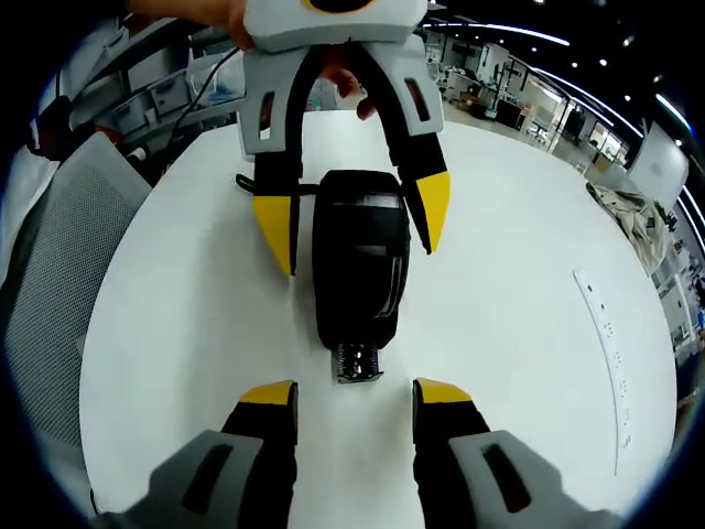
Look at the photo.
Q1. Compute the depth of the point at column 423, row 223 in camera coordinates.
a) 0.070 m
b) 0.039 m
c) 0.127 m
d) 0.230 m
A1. c

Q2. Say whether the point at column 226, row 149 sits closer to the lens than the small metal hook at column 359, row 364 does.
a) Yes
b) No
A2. b

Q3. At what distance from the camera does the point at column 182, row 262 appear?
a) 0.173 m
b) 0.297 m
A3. a

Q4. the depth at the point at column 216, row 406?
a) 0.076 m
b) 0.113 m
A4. b

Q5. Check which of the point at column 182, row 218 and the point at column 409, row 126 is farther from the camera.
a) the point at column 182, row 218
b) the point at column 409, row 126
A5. a

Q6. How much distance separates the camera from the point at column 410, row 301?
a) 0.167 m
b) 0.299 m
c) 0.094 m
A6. a

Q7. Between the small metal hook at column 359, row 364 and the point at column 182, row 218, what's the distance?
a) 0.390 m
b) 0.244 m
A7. b

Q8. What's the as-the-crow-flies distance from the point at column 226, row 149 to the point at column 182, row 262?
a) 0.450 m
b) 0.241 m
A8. b

